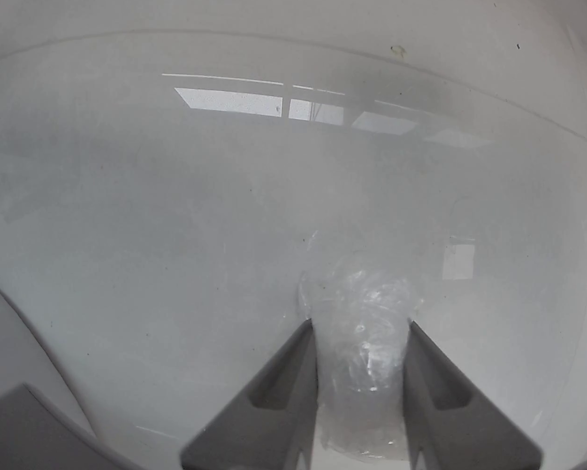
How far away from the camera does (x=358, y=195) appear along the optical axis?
0.116 metres

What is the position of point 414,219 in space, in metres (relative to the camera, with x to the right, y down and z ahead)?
(0.065, -0.007, 0.120)

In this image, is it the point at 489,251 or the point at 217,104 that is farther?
the point at 489,251

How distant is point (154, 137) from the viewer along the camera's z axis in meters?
0.106

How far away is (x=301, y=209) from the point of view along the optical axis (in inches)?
4.54

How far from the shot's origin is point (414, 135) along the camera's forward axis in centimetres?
11.4

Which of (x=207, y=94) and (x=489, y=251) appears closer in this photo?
(x=207, y=94)

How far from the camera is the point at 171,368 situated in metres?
0.121

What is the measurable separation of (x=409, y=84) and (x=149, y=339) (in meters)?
0.197

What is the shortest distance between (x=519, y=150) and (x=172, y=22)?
24.1cm

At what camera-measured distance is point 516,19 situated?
10.2 centimetres

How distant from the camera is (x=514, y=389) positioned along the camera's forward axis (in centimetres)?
14.5

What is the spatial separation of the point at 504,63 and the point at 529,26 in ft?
0.291

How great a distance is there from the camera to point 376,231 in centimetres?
11.9

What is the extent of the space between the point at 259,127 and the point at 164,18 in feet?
0.284

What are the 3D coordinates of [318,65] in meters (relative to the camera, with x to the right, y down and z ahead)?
(0.010, -0.086, 0.106)

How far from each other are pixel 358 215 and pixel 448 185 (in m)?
0.060

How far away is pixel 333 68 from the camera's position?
106 millimetres

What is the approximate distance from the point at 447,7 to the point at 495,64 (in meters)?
0.057

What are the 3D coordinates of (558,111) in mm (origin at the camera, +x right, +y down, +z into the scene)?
(236, -105, 116)
